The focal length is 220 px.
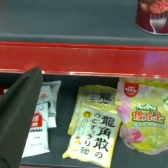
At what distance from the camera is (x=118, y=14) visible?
31.2 cm

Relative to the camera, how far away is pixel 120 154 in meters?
0.595

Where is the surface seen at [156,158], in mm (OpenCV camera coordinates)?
(194, 202, 576)

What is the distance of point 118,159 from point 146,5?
446mm

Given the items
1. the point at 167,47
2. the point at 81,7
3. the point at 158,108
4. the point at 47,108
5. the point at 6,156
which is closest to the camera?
the point at 6,156

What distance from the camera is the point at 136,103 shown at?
51.8cm

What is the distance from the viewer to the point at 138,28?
0.282m

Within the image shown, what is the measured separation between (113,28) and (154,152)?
0.416 meters

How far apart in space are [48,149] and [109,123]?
0.184 metres

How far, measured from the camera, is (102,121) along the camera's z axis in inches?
25.38

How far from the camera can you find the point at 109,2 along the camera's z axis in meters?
0.344

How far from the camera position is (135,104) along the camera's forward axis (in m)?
0.519

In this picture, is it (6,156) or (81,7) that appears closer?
(6,156)

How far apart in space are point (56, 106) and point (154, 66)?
1.636ft

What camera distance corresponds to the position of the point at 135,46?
26.6 centimetres

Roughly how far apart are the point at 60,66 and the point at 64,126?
41.3cm

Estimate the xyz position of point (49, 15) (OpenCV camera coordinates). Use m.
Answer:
(-0.049, -0.098, 0.325)

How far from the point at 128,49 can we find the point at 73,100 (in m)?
0.487

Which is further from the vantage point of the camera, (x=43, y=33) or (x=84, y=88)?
(x=84, y=88)

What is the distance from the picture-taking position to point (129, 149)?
0.602 meters

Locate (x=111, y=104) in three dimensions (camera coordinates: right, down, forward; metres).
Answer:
(0.088, 0.066, 0.686)

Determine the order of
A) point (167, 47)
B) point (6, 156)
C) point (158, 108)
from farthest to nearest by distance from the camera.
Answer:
point (158, 108) > point (167, 47) > point (6, 156)

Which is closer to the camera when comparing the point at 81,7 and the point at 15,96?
the point at 15,96
